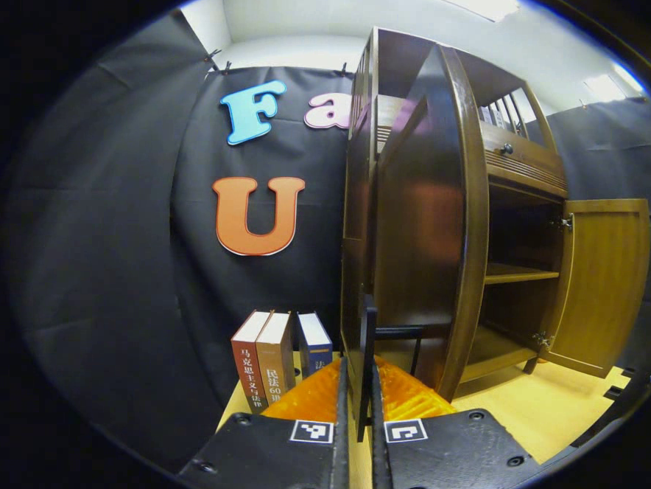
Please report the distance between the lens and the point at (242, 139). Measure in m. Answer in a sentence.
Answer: The depth of the point at (242, 139) is 0.740 m.
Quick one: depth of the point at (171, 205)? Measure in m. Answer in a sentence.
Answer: The camera sees the point at (171, 205) at a depth of 0.702 m.
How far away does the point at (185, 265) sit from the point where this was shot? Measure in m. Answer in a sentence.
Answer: From the viewpoint of this photo, the point at (185, 265) is 0.732 m away.
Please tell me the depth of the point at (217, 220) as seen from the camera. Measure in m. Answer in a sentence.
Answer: The point at (217, 220) appears at a camera distance of 0.743 m.
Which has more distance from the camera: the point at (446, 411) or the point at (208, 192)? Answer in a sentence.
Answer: Comparing the point at (446, 411) and the point at (208, 192), the more distant object is the point at (208, 192).
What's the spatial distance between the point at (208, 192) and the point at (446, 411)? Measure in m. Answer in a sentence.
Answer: The 3D distance between the point at (208, 192) and the point at (446, 411) comes to 0.858 m.
